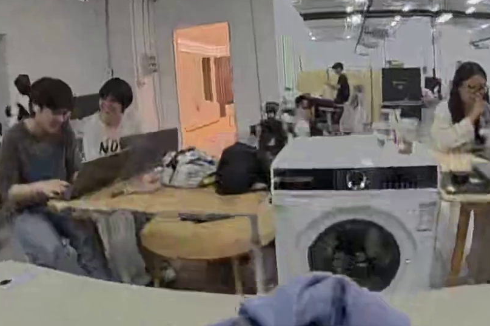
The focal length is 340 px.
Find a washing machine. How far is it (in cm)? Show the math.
Pixel: (356, 215)
Opposite edges: (273, 214), (438, 214)
Apparent size = 438 - 273 = 165 px
Real size ≈ 59.3 cm
Distance = focal length × real size / apparent size = 340 × 59.3 / 165 = 122.2 cm
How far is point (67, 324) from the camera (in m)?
0.761
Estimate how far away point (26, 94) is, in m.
3.082
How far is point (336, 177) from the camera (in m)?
1.161
